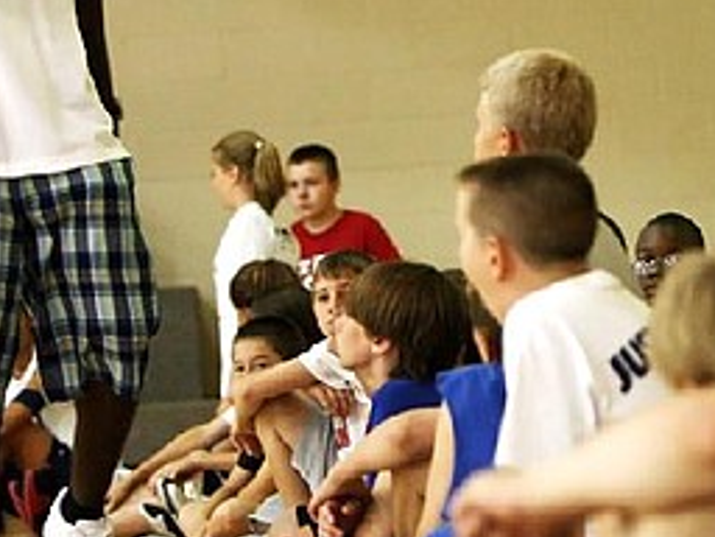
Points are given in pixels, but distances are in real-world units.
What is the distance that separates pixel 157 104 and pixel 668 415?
552 inches

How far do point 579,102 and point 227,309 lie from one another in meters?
6.74

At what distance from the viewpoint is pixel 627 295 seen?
534cm

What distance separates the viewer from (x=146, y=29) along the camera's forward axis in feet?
57.5

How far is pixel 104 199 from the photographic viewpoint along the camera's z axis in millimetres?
8164

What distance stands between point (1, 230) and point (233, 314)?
546 centimetres

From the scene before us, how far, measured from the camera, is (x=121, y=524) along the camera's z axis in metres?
12.1

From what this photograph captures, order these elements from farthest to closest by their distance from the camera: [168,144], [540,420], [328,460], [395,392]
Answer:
1. [168,144]
2. [328,460]
3. [395,392]
4. [540,420]

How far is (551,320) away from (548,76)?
1.77m

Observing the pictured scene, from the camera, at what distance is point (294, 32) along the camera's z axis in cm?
1759

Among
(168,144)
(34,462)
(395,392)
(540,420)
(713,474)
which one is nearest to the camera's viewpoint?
(713,474)

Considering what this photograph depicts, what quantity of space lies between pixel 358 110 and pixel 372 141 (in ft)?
0.42

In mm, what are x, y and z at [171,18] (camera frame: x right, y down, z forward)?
(-689, -927, 17545)

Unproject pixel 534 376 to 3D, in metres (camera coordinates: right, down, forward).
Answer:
(0.20, 0.12, 5.21)

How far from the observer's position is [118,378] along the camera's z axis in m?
8.21

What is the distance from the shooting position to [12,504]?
1466cm

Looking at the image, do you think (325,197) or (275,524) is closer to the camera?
(275,524)

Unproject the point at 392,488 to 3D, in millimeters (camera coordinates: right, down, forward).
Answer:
(57, 361, 7776)

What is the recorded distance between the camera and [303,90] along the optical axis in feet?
57.6

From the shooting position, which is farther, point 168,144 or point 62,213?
point 168,144

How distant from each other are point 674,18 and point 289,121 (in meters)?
1.48

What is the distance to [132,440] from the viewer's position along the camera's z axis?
16.1 metres

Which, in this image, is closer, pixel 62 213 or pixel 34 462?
pixel 62 213
